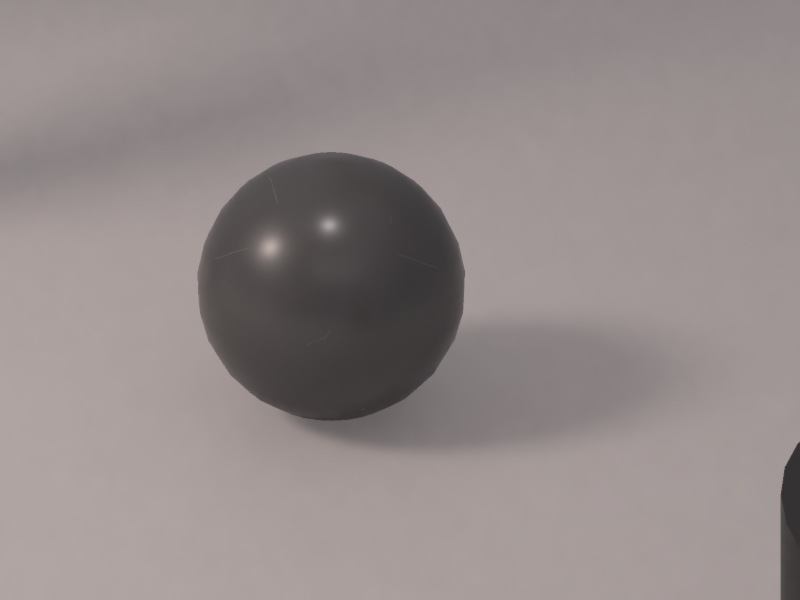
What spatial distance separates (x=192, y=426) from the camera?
16.89 inches

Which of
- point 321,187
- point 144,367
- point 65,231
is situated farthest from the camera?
point 65,231

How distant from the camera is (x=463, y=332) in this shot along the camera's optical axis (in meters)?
0.48

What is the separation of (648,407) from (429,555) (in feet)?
0.30

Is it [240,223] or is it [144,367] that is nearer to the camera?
[240,223]

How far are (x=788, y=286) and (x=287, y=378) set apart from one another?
18.2 cm

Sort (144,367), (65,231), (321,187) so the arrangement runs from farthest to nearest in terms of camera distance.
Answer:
(65,231)
(144,367)
(321,187)

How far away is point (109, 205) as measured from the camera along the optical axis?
22.22 inches

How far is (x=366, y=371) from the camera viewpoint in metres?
0.40

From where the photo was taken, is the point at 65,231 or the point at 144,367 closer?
the point at 144,367

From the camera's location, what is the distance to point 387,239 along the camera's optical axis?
0.40m

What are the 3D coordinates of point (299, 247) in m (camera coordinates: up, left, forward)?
(0.012, 0.023, 0.395)

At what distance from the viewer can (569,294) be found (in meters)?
0.51

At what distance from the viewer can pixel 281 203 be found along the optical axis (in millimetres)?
402

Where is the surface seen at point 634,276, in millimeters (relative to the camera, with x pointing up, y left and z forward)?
(7, -71, 519)

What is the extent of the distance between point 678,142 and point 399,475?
10.43 inches

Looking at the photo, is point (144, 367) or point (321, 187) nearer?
point (321, 187)

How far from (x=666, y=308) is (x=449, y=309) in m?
0.11

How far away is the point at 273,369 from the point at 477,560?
0.223 ft

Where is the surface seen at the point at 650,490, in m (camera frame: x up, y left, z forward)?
(-0.045, -0.059, 0.405)

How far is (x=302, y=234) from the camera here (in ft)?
1.30

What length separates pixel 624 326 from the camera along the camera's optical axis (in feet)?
1.60

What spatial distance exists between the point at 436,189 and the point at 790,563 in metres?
0.40
